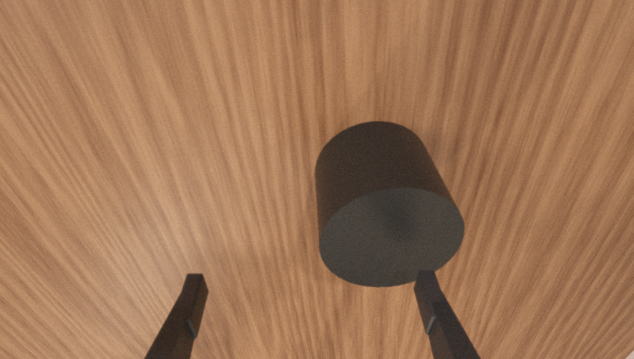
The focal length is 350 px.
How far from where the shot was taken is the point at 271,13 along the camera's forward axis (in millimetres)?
123

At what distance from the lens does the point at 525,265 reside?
0.217 metres

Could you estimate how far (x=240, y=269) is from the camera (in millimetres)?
208

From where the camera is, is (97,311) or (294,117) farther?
(97,311)

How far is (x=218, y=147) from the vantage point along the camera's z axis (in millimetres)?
156

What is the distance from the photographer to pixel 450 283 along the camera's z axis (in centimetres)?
22.5

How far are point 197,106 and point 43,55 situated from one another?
2.21 inches

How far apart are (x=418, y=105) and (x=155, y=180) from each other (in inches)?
4.92

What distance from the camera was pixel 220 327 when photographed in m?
0.246

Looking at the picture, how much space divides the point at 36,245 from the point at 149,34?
5.59 inches

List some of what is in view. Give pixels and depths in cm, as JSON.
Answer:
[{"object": "cylinder", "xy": [383, 207], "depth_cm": 12.0}]

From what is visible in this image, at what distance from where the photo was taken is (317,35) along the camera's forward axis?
0.128 m

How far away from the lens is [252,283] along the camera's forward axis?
0.216 meters

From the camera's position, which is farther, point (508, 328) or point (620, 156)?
point (508, 328)

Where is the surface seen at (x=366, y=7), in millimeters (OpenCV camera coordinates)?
(18, -61, 123)

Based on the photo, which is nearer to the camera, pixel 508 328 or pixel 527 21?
pixel 527 21

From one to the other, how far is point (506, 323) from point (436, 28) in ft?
0.750

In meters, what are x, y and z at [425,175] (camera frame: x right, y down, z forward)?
(0.039, -0.001, 0.124)
